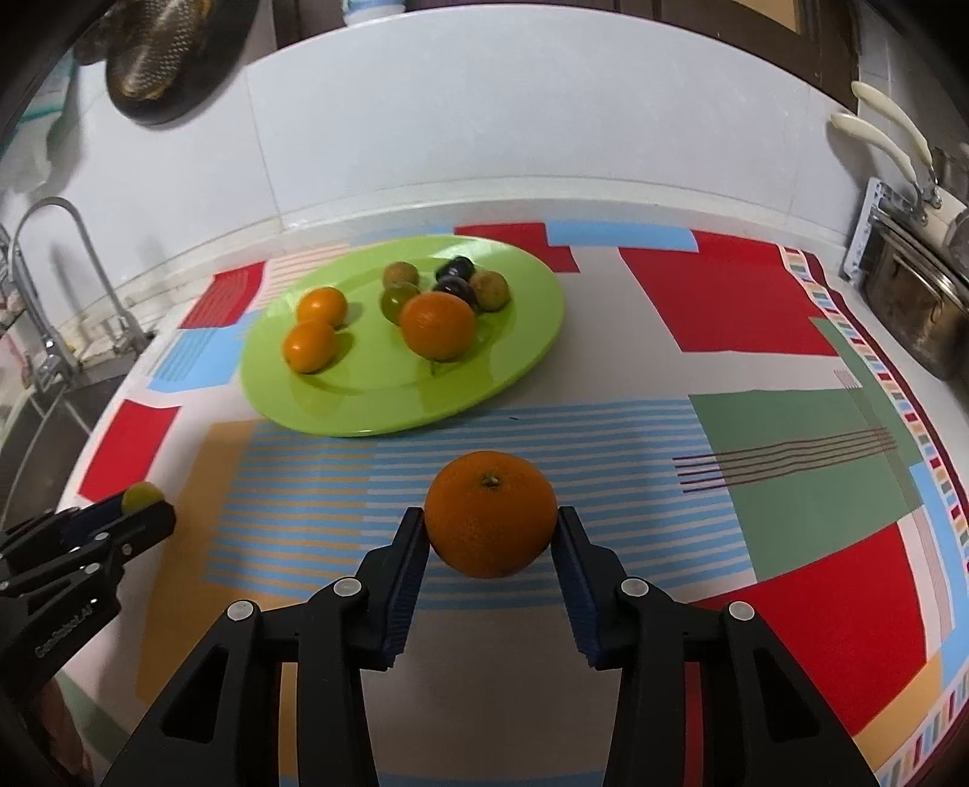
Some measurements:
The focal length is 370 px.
camera-nearest of the orange at pixel column 489, row 507 and the green fruit at pixel column 395, row 296:
orange
lens-to-lime-green plate distance (inches):
8
